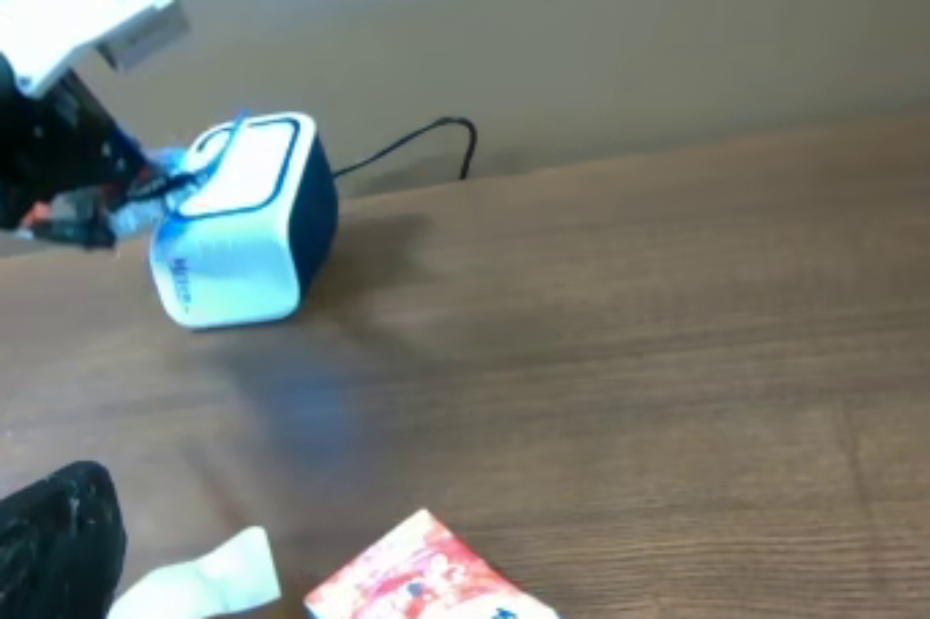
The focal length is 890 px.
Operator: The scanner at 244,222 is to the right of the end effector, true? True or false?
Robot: false
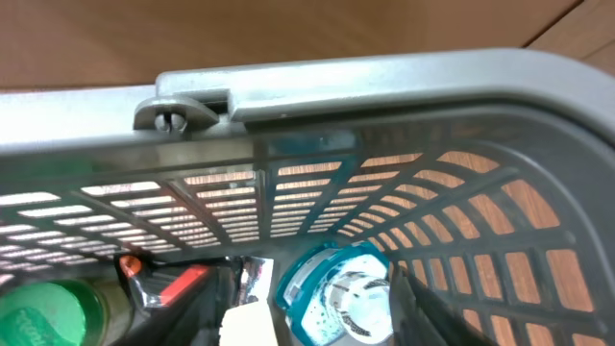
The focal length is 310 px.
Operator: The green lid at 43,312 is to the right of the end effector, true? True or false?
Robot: false
